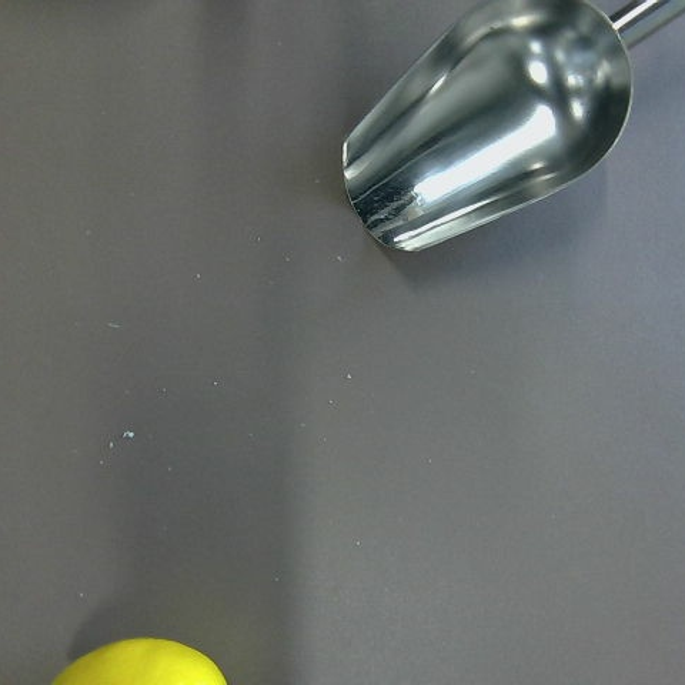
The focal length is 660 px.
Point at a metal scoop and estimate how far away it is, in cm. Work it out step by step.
Position in the image: (514, 106)
Edges: (448, 31), (587, 170)
Size in the image = sqrt((587 - 448)^2 + (170 - 31)^2) = 197 px
True size ≈ 9.6 cm
Depth = focal length * true size / size in the image = 660 * 9.6 / 197 = 32.2 cm
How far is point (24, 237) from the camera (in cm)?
35.1
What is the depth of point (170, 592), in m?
0.344
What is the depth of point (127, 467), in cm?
34.7
